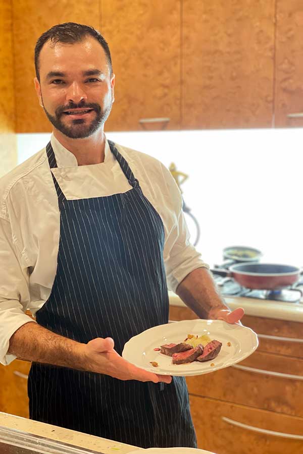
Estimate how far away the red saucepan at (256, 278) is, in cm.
221.3
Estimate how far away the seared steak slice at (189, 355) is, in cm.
128.2
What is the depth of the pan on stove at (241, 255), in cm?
261.7
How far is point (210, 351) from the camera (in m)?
1.287
